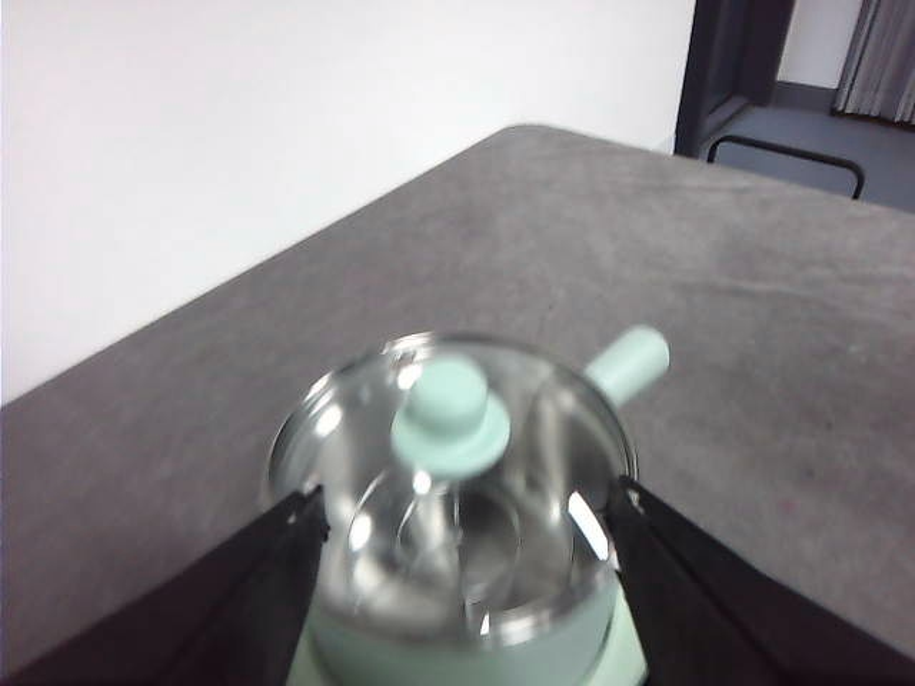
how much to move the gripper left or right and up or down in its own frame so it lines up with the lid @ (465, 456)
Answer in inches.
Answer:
left: 0.1, down: 2.4
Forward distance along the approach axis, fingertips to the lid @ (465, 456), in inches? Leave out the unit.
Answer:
4.7
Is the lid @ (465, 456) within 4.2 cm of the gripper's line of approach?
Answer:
Nope
